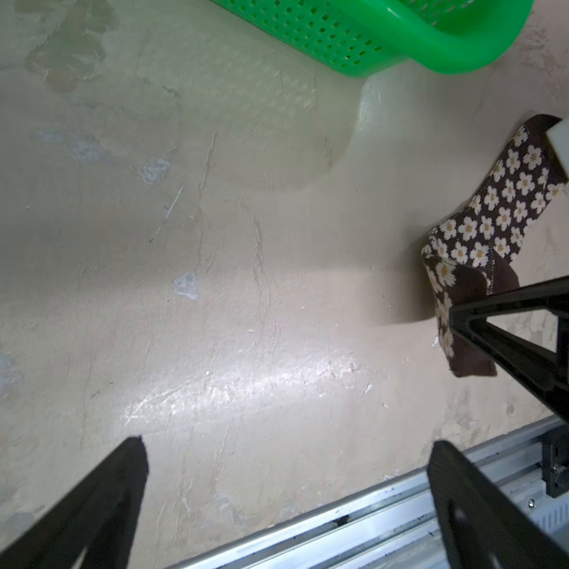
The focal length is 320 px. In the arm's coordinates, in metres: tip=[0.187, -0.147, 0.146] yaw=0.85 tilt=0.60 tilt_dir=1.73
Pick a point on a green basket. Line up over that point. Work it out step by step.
Green basket: pixel (357, 36)
Going straight down, the gripper lands at: (219, 352)
Error right in the picture ≈ 0.067 m
Error up in the picture ≈ 0.178 m
Picture right, in the arm's axes = (cos(yaw), sin(yaw)) = (cos(0.85), sin(0.85)) = (0.660, 0.751)
Picture up, in the arm's axes = (-sin(yaw), cos(yaw)) = (-0.751, 0.660)
Move = error right · picture right + error up · picture up = 0.067 · (0.660, 0.751) + 0.178 · (-0.751, 0.660) = (-0.089, 0.168) m
Target = tip + move = (0.187, -0.147) + (-0.089, 0.168) = (0.098, 0.021) m
Distance to move = √((-0.089)² + 0.168²) = 0.190 m
Lined up to begin with (within 0.02 m)? 0.190 ≥ 0.02, so no
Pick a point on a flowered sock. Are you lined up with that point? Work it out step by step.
Flowered sock: pixel (474, 243)
Going straight down, the gripper lands at: (219, 352)
Error right in the picture ≈ 0.235 m
Error up in the picture ≈ 0.076 m
Picture right, in the arm's axes = (cos(yaw), sin(yaw)) = (cos(0.85), sin(0.85)) = (0.660, 0.751)
Picture up, in the arm's axes = (-sin(yaw), cos(yaw)) = (-0.751, 0.660)
Move = error right · picture right + error up · picture up = 0.235 · (0.660, 0.751) + 0.076 · (-0.751, 0.660) = (0.098, 0.227) m
Target = tip + move = (0.187, -0.147) + (0.098, 0.227) = (0.285, 0.080) m
Distance to move = √(0.098² + 0.227²) = 0.247 m
Lined up (within 0.02 m)? 0.247 ≥ 0.02, so no
